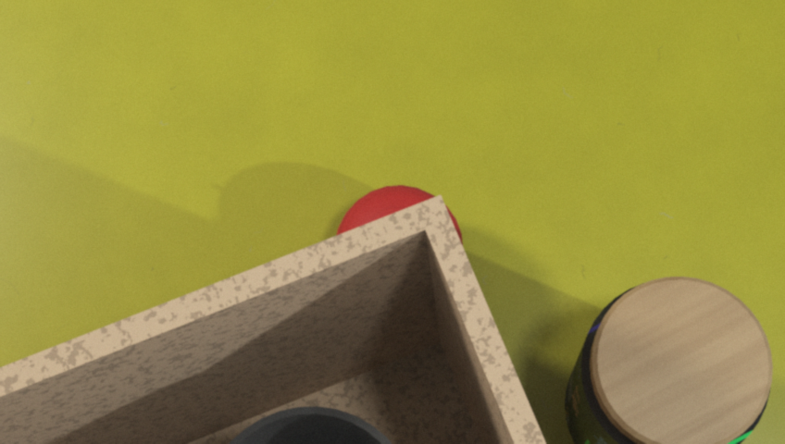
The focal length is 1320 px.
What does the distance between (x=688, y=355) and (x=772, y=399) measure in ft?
0.49

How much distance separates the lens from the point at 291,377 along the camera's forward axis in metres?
0.63

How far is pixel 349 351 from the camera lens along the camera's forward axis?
0.62 metres

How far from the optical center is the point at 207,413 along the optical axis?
0.63 metres

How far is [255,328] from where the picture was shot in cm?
52.0

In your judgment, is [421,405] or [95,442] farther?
[421,405]

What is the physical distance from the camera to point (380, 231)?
0.48 metres

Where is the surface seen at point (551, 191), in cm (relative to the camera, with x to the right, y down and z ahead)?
(8.6, -1.7, 71.1)

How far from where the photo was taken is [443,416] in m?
0.68

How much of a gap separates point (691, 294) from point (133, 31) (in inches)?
14.41

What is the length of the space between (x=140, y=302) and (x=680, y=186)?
0.30m

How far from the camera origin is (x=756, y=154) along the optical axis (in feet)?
2.33

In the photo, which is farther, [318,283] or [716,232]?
[716,232]

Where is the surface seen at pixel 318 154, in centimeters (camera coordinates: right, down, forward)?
(-4.1, -3.7, 72.5)

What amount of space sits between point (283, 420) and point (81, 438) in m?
0.12

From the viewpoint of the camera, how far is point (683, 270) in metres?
0.69

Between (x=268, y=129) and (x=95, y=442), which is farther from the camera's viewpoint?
(x=268, y=129)

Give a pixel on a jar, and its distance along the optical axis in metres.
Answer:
[670, 368], 0.544 metres
